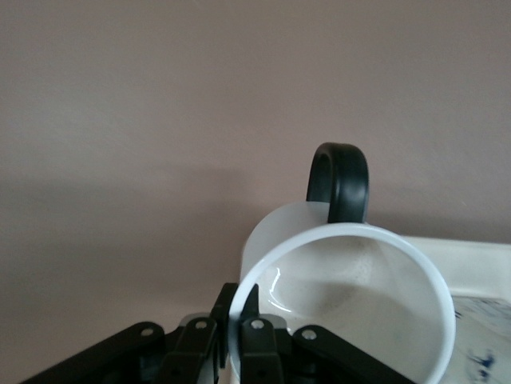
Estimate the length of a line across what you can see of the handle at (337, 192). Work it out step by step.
True span ≈ 3.4 cm
Opposite edges: (334, 222), (344, 144)
Apparent span = sqrt((344 - 334)^2 + (222 - 144)^2) = 79 px
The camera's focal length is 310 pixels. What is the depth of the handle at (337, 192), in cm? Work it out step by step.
Depth = focal length * true span / apparent span = 310 * 3.4 / 79 = 13.3 cm
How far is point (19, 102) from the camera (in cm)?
30.3
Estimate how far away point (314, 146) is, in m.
0.31
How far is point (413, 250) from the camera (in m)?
0.12
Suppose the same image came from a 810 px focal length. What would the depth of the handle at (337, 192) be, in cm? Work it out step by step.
Depth = focal length * true span / apparent span = 810 * 3.4 / 79 = 34.9 cm
